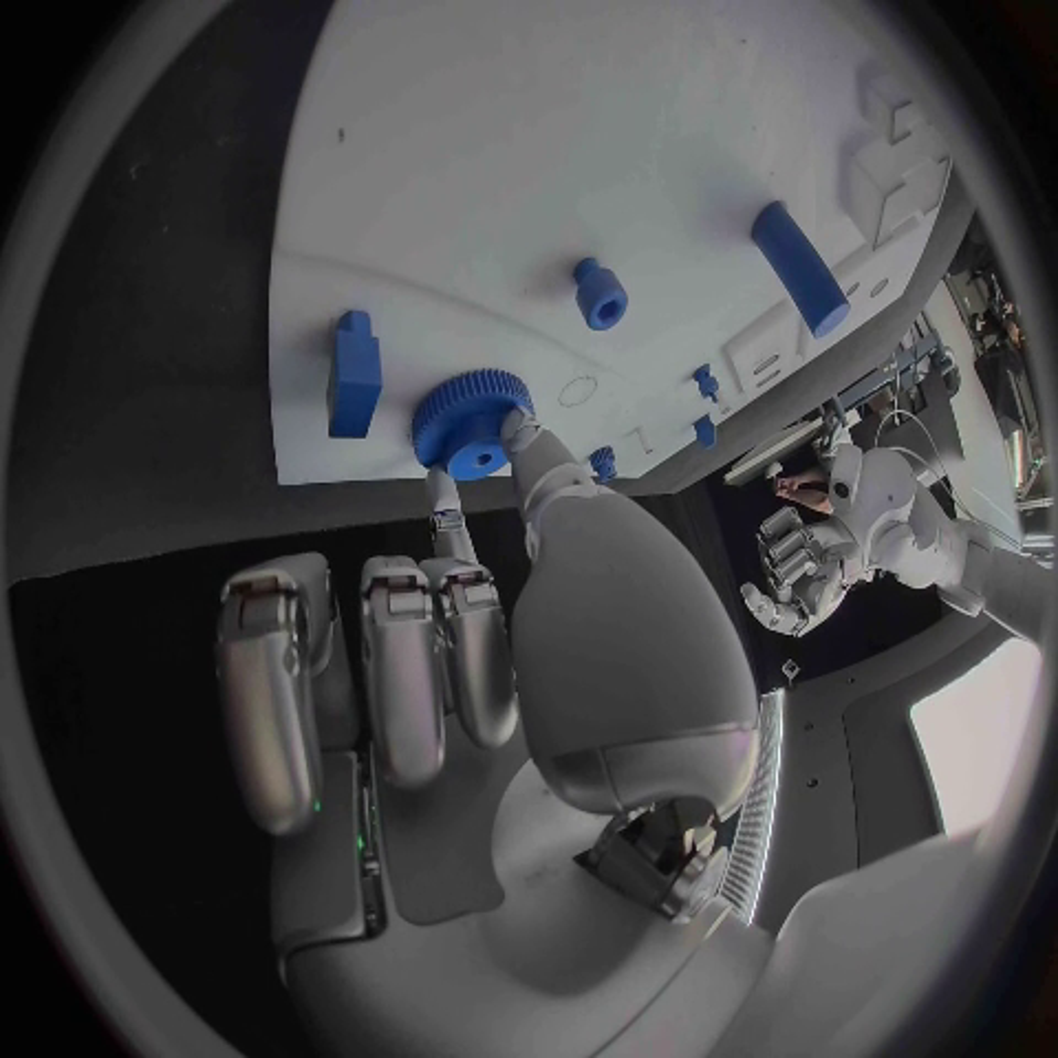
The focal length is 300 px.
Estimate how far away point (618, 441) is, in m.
0.241
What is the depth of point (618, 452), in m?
0.267
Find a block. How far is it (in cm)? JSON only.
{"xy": [353, 369], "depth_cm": 6.5}
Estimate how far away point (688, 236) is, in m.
0.067
